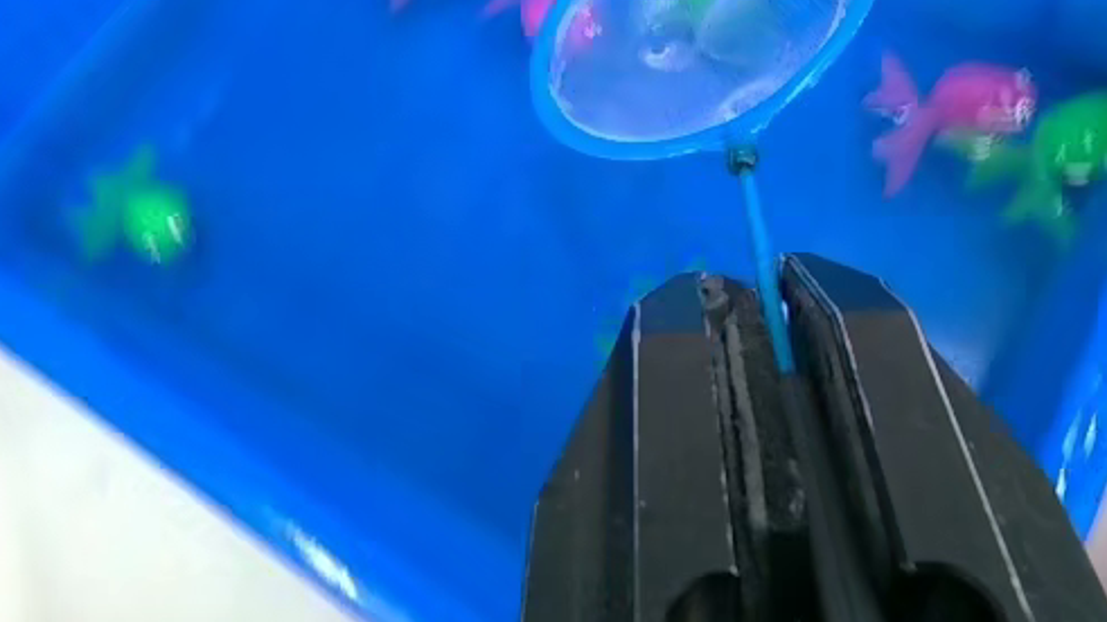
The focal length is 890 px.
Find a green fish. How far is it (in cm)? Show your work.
Position in the image: (140, 212)
Edges: (82, 252), (179, 190)
Span in pixels = √((179 − 82)² + (252 − 190)²) = 115 px
Real span ≈ 3.2 cm
Distance from the camera = focal length × real span ÷ span in pixels = 890 × 3.2 ÷ 115 = 24.8 cm
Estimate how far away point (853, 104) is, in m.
0.211
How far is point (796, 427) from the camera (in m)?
0.068
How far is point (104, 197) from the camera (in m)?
0.244
